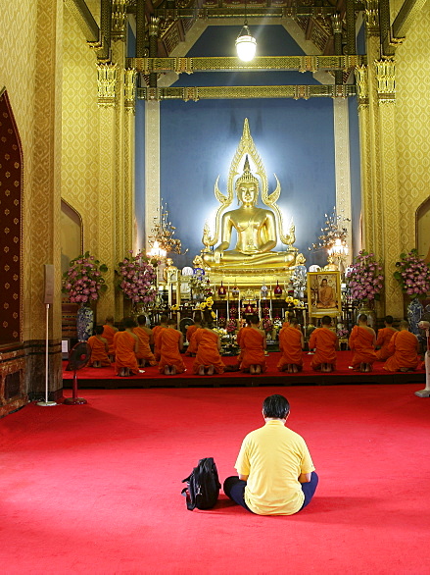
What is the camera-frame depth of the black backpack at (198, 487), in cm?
433.6
